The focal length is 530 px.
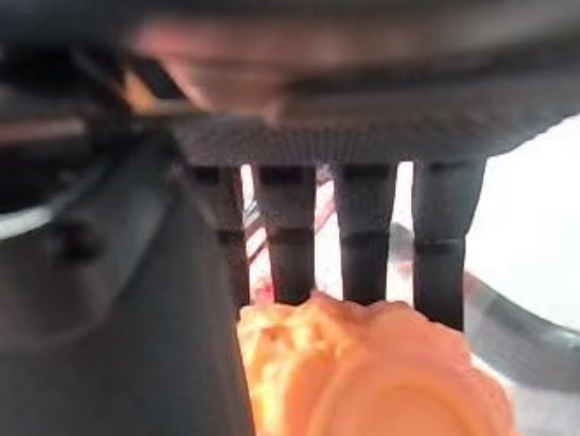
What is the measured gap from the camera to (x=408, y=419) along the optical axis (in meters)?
0.113

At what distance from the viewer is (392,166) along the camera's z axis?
0.125 meters

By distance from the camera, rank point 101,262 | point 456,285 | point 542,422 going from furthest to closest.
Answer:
point 542,422
point 456,285
point 101,262

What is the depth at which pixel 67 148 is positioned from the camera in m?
0.050

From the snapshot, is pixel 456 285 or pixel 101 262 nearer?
pixel 101 262

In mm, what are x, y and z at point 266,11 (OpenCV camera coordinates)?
(-2, -17, 49)

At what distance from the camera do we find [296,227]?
136mm

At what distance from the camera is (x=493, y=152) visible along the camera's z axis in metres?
0.076

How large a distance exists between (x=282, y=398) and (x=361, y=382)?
1.8 centimetres

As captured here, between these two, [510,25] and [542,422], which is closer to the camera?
[510,25]

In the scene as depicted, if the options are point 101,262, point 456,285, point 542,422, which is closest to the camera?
point 101,262

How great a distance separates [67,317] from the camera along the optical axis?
0.046 m

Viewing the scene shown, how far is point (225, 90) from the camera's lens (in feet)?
0.182

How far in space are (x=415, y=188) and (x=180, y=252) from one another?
3.14 inches

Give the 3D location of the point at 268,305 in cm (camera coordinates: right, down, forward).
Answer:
(-0.5, 2.1, 12.8)

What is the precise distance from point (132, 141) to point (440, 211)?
8.8 cm

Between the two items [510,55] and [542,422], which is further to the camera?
[542,422]

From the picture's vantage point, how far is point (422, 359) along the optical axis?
113mm

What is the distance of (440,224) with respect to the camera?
12.8 cm

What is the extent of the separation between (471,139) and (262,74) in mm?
31

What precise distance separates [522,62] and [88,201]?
4.2cm

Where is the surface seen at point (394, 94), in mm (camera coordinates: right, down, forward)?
(11, -12, 56)
